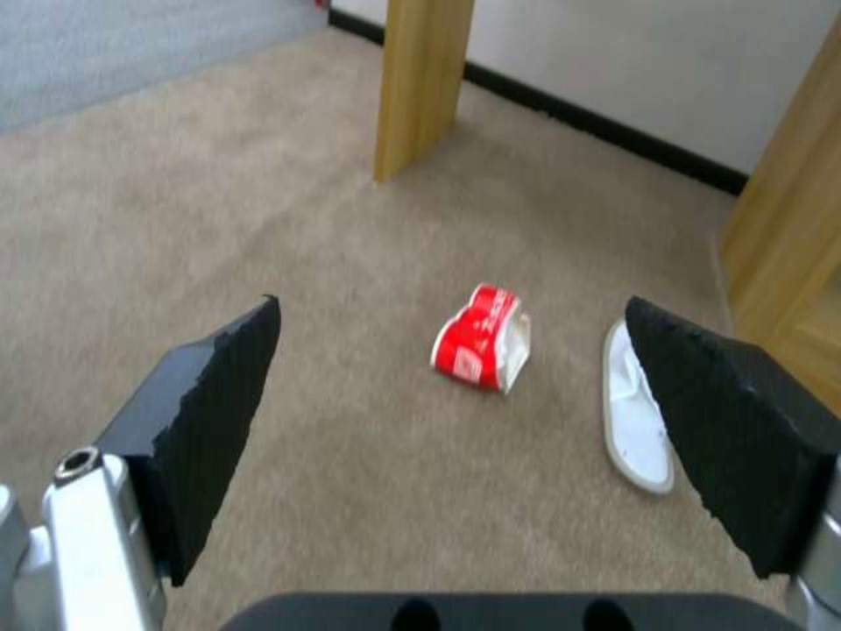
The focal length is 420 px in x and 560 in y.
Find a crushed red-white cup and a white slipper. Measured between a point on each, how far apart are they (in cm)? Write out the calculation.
Crushed red-white cup: at (480, 350), depth ≈ 54.7 cm
White slipper: at (638, 421), depth ≈ 53.2 cm
Offset across the image ≈ 20.9 cm
Depth offset = 54.7 − 53.2 = 1.5 cm
Straight-line distance = √(offset across the image² + depth offset²) = √(20.9² + 1.5²) = 21.0 cm
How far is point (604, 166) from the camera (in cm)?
108.4
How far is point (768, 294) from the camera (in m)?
0.660
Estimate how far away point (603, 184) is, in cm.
101.5
